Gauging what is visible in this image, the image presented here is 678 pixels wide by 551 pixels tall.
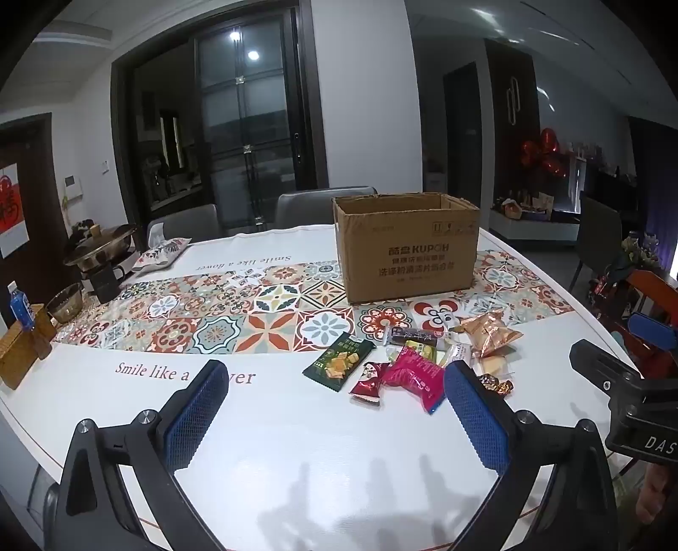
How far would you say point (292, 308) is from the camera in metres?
0.44

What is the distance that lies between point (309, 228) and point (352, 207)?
0.37 m

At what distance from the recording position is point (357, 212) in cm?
49.5

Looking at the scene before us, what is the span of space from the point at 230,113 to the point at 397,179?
46.41 inches

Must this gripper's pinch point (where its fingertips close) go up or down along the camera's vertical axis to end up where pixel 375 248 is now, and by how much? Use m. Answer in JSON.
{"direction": "up", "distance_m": 0.094}

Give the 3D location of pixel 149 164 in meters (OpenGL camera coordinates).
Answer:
(-2.151, 1.430, -2.177)

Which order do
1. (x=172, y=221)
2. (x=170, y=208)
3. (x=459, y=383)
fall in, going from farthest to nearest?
(x=170, y=208)
(x=172, y=221)
(x=459, y=383)

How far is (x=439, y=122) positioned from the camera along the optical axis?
118.07 inches

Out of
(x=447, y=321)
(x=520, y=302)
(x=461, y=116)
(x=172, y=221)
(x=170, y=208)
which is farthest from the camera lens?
(x=461, y=116)

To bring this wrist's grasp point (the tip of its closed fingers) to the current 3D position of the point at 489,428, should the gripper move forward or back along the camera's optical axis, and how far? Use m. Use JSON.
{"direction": "back", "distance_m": 0.067}

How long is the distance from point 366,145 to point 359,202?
3.731 ft

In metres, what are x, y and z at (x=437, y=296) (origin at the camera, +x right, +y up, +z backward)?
(0.178, -0.014, -0.435)

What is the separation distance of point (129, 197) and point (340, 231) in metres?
1.98

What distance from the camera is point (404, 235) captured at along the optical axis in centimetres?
37.6

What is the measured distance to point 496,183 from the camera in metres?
2.17

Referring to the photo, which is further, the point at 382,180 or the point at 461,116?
the point at 461,116

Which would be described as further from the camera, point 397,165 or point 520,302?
point 397,165

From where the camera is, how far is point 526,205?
2.05 meters

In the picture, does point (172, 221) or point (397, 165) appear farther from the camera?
point (397, 165)

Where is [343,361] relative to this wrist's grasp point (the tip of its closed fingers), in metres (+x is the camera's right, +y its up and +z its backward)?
(0.009, -0.055, -0.182)

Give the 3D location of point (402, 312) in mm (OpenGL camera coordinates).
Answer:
(106, -39, -405)

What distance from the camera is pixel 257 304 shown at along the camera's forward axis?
46.1 cm

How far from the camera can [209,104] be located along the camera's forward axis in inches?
49.63

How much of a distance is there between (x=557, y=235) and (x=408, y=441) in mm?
3000

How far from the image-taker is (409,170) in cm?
146.5

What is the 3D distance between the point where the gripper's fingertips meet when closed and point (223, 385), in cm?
5.8

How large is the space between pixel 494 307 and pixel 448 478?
30.2cm
